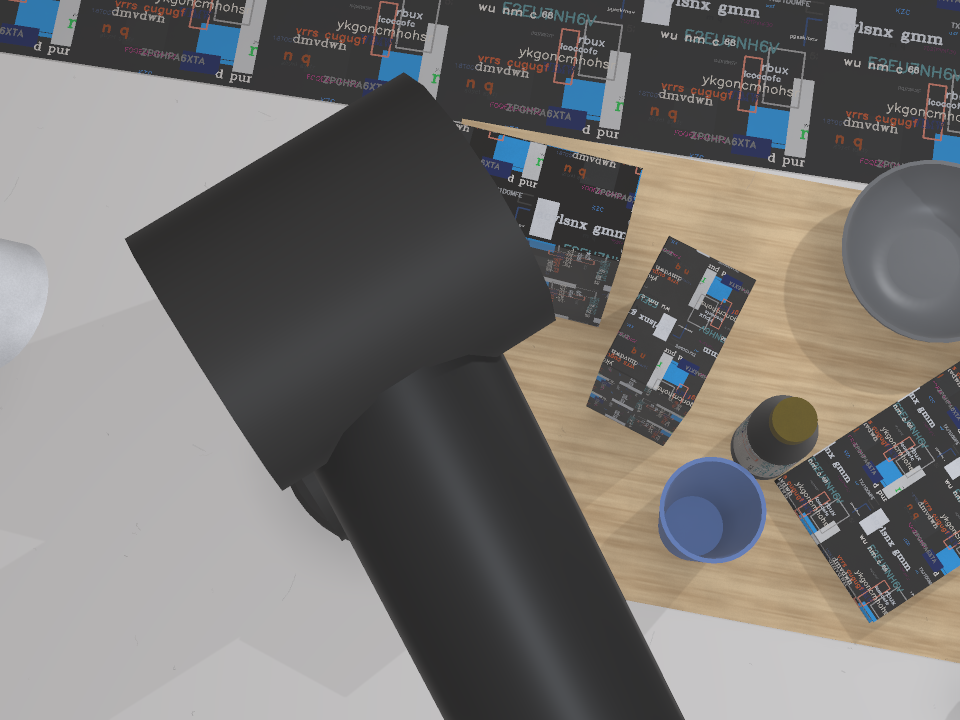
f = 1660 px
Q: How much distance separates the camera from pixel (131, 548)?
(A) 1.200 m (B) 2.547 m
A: A
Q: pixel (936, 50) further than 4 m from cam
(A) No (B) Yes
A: A
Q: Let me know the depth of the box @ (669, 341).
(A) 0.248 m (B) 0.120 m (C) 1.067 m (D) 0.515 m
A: C
